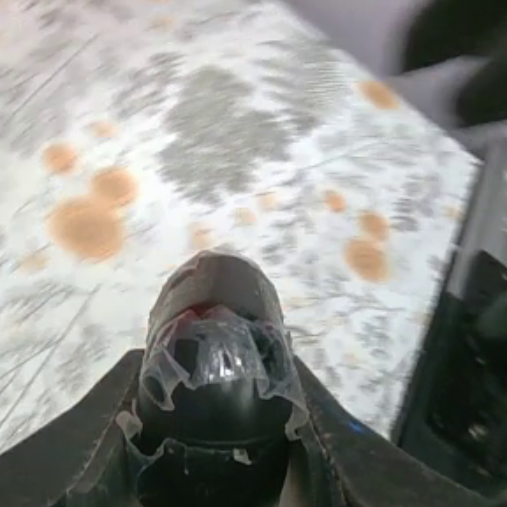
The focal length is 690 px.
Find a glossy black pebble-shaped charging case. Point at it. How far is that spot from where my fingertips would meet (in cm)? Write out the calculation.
Where the fingertips would meet: pixel (214, 368), depth ≈ 14.9 cm
Glossy black pebble-shaped charging case: pixel (220, 315), depth ≈ 11.5 cm
Forward = object depth − fingertip depth = 11.5 − 14.9 = -3.4 cm
Right of the fingertips ≈ 0.1 cm
Down from the fingertips ≈ -1.3 cm
Straight-line distance = √(forward² + right² + down²) = √((-3.4)² + 0.1² + (-1.3)²) = 3.6 cm
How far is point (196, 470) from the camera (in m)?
0.097
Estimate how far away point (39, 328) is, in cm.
38.0
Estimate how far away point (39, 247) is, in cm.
40.6
